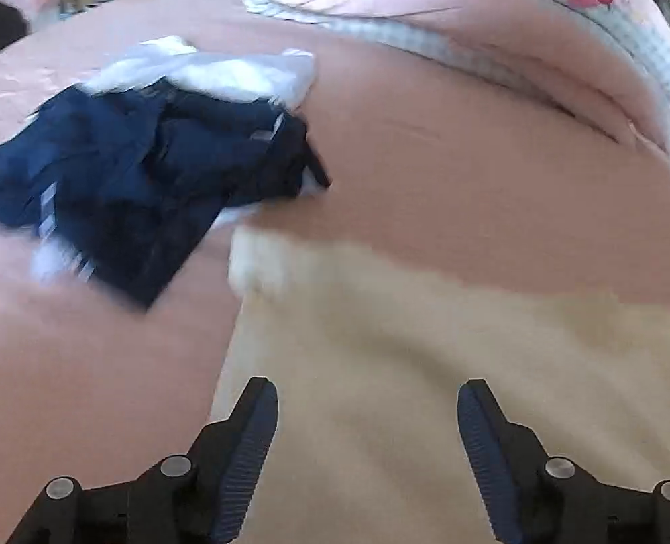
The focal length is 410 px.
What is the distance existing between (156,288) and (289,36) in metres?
0.53

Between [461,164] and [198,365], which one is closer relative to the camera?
[198,365]

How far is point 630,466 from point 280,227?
280 millimetres

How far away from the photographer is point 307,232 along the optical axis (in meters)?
0.28

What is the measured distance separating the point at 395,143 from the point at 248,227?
192 millimetres

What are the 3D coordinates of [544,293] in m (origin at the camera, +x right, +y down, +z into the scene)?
(0.156, 0.016, 0.280)

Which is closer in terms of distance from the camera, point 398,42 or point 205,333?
point 205,333

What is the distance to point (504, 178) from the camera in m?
0.39

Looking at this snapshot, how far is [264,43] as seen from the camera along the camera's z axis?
0.54m

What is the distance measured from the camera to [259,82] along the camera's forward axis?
0.39 metres

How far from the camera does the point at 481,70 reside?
0.62 metres

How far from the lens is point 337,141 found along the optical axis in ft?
1.23

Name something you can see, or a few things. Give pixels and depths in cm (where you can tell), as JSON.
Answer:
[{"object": "cream-coloured soft garment", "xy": [439, 357], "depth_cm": 22.8}, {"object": "pink bedsheet", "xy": [2, 357]}]

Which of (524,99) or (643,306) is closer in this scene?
(643,306)

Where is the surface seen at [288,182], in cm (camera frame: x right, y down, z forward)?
(-3.4, -6.4, 28.9)

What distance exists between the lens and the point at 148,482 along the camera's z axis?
2.80 inches

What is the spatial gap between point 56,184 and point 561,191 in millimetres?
458

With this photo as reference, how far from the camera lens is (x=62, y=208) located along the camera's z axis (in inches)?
7.81
